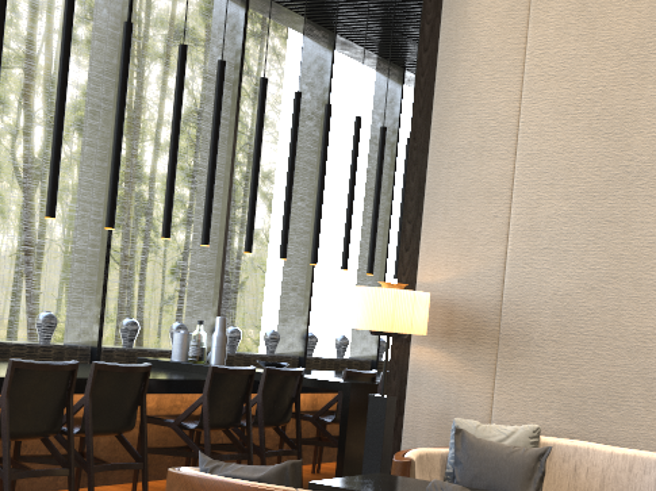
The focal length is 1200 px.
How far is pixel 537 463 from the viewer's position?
5238mm

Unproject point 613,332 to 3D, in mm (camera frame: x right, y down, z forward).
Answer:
(1338, 407, 5605)

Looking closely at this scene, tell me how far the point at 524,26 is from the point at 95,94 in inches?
157

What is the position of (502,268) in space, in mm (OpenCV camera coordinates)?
(861, 116, 5921)

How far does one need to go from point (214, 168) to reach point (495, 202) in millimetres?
2742

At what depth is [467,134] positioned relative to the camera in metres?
6.09

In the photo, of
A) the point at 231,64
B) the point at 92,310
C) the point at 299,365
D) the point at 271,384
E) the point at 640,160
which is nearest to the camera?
the point at 640,160

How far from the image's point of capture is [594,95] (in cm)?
578

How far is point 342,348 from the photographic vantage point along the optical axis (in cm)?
1246

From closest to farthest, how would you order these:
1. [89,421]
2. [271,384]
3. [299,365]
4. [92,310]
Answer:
[89,421] < [271,384] < [92,310] < [299,365]

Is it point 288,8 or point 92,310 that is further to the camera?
point 288,8

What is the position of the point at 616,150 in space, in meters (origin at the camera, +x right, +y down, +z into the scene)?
(1.36, -0.44, 5.69)

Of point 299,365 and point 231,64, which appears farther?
point 299,365

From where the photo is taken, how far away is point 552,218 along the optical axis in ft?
19.1

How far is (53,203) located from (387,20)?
5.07 m

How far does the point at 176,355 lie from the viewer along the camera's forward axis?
8.53 m

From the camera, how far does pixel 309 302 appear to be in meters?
11.6

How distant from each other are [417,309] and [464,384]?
0.51m

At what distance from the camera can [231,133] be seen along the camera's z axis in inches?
410

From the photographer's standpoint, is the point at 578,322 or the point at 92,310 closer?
the point at 578,322

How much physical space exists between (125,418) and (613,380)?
100 inches

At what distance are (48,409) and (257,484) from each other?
2.38 meters

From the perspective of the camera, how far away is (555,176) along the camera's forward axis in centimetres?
583
